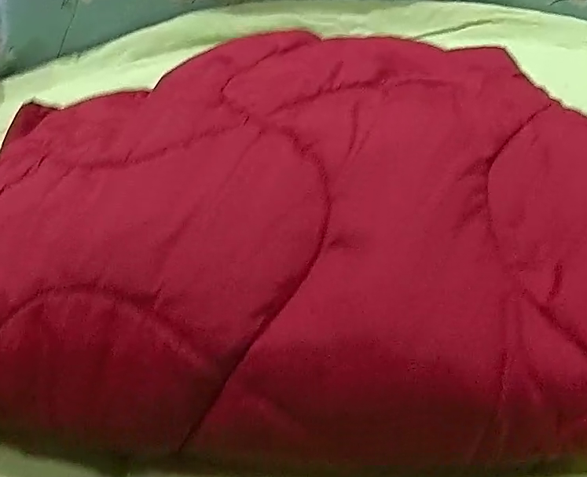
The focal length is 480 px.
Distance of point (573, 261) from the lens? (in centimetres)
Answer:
Roughly 15.5 cm.
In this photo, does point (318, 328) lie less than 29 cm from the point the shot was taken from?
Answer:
Yes.
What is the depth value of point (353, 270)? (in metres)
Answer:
Depth: 0.161 m.
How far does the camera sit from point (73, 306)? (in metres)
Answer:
About 0.174 m from the camera.
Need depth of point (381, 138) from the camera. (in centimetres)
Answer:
Depth: 19.9 cm.
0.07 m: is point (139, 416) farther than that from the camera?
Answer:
Yes.
